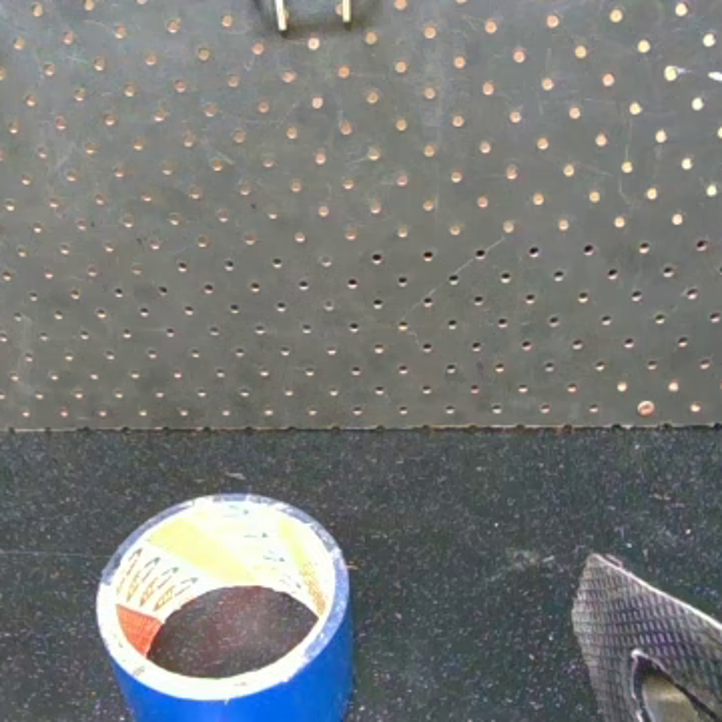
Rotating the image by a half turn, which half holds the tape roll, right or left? Right.
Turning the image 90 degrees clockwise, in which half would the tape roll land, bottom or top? Top.
